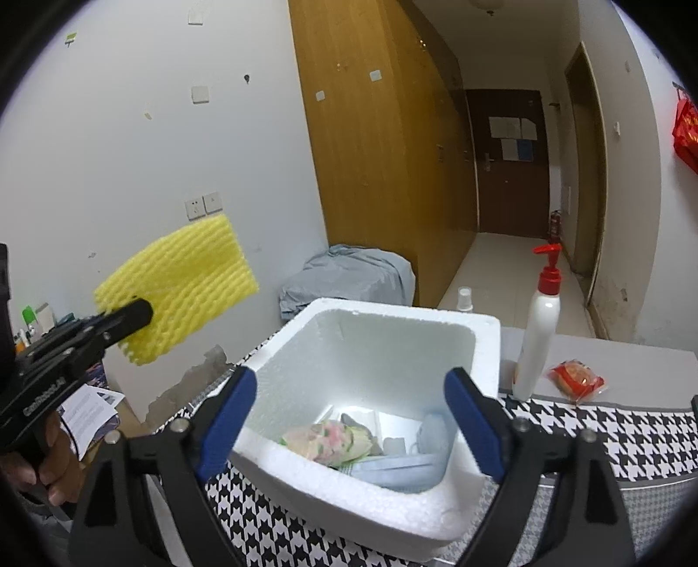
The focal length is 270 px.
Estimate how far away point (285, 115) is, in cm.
120.0
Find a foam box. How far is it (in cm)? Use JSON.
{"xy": [386, 359], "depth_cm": 25.1}
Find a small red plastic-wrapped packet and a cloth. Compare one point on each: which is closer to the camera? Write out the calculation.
Small red plastic-wrapped packet: at (573, 378), depth ~ 25.7 cm
Cloth: at (345, 272), depth ~ 136.1 cm
Comparison: 25.7 < 136.1
Closer to the camera: small red plastic-wrapped packet
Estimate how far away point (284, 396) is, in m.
0.22
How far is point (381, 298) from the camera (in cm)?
125.3
